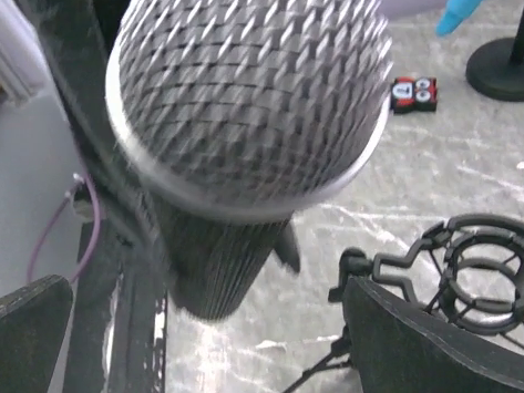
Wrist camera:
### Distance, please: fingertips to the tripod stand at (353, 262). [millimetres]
189 millimetres

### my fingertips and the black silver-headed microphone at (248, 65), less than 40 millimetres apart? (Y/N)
N

